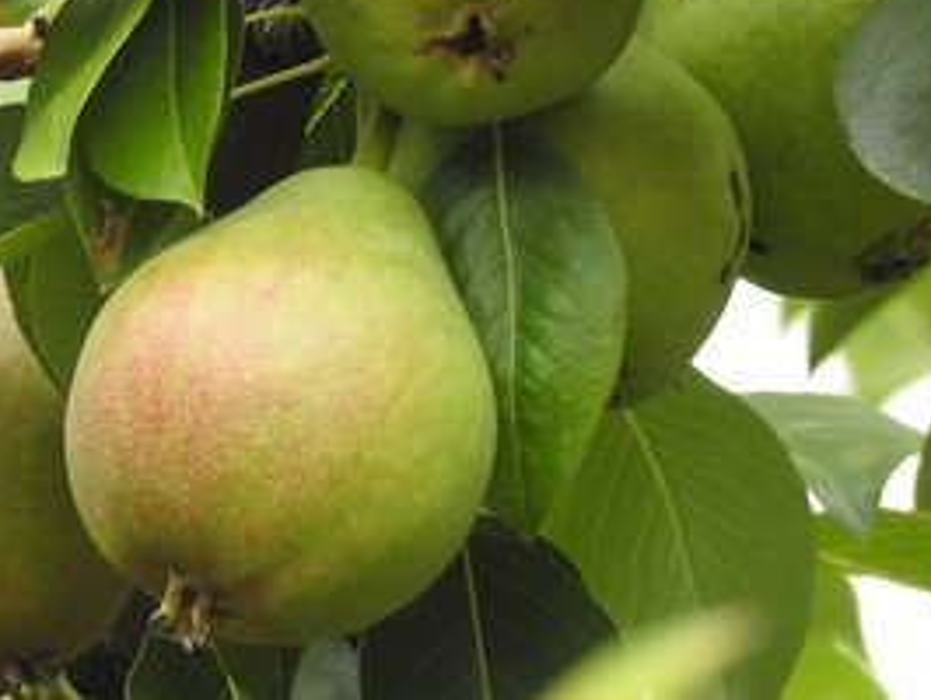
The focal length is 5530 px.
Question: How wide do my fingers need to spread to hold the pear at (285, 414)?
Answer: About 6.5 centimetres

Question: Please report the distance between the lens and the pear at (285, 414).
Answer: About 84.6 centimetres

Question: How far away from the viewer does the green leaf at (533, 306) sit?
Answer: About 90.5 centimetres

